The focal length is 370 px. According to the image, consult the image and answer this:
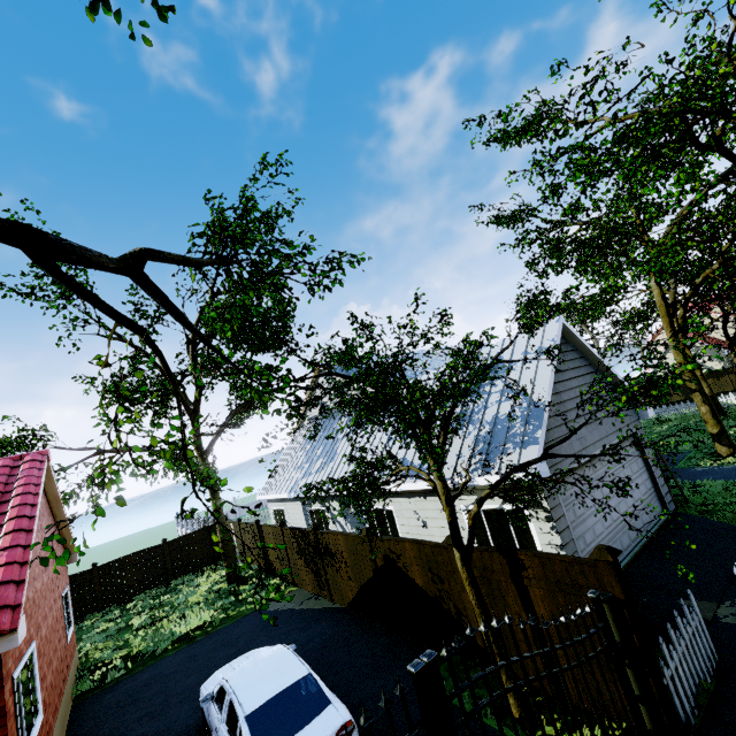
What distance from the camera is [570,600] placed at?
5715 millimetres

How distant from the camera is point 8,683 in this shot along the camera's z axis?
224 inches

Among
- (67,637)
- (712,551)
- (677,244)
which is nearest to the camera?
(712,551)

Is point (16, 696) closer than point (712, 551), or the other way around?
point (16, 696)

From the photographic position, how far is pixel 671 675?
207 inches

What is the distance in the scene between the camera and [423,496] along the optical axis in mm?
10867

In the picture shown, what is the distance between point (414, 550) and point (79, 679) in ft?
39.6

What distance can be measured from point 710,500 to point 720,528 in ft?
9.29

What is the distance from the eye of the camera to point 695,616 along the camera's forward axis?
611 centimetres

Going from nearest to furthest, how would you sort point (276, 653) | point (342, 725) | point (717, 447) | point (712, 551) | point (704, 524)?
1. point (342, 725)
2. point (276, 653)
3. point (712, 551)
4. point (704, 524)
5. point (717, 447)

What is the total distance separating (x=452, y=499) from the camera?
21.9 feet

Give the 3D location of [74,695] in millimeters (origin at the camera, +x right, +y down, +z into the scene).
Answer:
(-8571, 9544, 10734)

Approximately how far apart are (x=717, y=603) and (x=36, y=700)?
13501 millimetres

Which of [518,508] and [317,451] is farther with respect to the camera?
[317,451]

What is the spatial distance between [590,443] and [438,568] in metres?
5.04

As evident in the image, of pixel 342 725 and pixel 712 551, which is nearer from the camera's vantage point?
pixel 342 725

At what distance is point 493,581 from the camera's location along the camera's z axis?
6.86 metres

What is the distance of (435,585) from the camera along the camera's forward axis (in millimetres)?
8180

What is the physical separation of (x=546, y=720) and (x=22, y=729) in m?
8.55

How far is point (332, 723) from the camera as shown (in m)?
5.55

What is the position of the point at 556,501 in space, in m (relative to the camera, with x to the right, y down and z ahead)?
(4.06, 2.89, 7.95)

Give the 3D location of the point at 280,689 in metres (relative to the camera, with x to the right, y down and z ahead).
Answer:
(-1.46, 5.34, 6.12)

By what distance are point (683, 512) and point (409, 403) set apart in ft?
37.4
